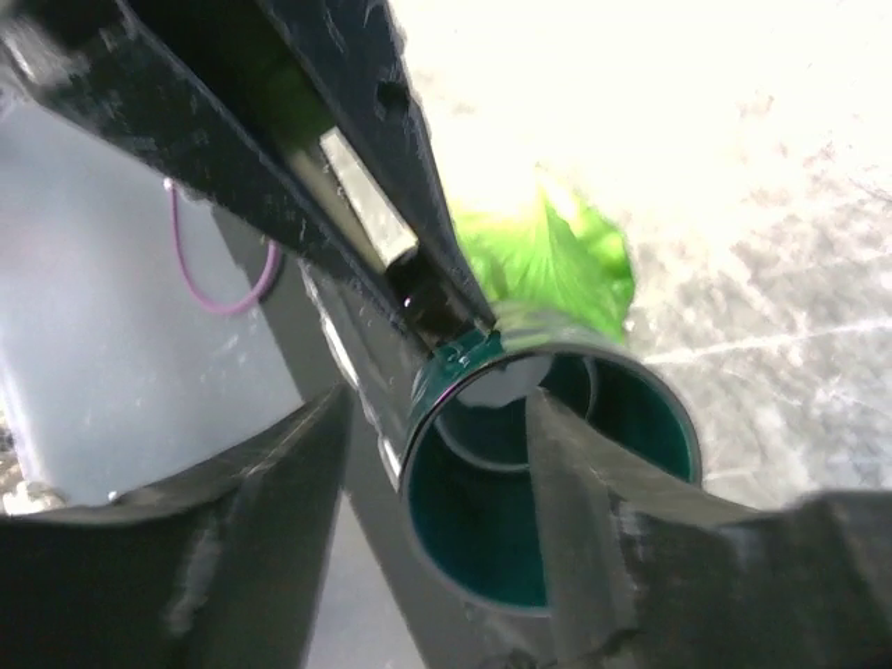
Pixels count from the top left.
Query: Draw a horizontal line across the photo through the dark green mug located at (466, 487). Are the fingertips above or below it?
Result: above
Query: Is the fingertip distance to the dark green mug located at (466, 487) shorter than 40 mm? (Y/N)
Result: N
